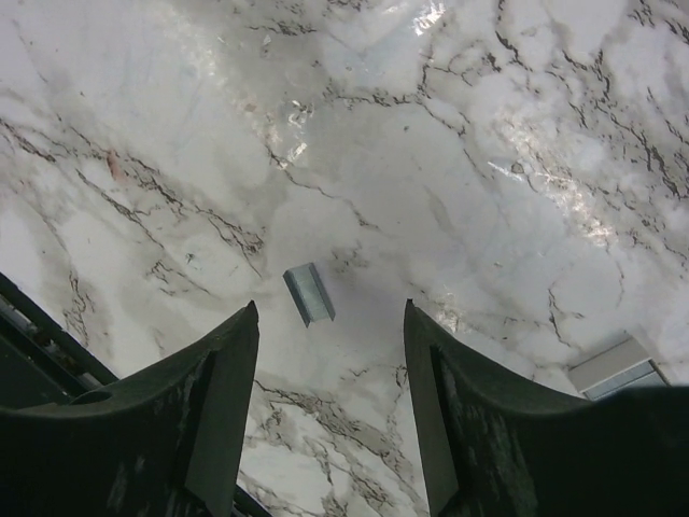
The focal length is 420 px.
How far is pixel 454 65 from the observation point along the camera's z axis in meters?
0.144

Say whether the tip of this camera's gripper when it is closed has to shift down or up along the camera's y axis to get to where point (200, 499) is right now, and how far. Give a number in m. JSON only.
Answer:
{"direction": "down", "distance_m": 0.031}

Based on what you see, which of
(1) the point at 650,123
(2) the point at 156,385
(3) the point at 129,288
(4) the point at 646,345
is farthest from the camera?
(3) the point at 129,288

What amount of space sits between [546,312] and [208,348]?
134mm

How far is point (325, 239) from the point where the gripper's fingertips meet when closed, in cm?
3.8

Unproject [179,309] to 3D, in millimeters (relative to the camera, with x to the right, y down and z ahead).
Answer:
(-79, 23, 199)

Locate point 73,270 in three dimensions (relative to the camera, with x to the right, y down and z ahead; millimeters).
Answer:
(-131, 5, 200)

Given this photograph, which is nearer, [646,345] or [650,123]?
[650,123]

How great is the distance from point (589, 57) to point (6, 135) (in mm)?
229

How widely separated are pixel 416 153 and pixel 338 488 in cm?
18.0

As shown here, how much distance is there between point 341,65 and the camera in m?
0.149

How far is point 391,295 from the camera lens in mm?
179

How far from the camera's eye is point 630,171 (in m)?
0.148

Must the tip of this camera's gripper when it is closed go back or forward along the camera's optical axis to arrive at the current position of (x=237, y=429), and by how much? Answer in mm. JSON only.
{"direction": "back", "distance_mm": 31}

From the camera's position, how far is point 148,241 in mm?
187

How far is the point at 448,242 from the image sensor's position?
167mm

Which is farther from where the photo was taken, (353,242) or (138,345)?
(138,345)

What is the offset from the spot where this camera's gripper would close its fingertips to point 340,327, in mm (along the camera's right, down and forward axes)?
(3, 10, 40)

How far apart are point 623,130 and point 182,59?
0.160 metres

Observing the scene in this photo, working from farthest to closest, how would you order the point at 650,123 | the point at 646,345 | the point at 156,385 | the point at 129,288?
1. the point at 129,288
2. the point at 646,345
3. the point at 650,123
4. the point at 156,385

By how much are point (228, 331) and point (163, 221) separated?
0.287 feet

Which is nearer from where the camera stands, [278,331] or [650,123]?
[650,123]

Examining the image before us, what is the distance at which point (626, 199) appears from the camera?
0.151 m

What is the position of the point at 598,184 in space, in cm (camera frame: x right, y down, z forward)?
(9.0, -2.7, 15.1)

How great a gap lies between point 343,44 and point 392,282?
0.302ft

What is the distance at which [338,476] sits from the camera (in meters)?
0.223

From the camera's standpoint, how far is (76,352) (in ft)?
0.724
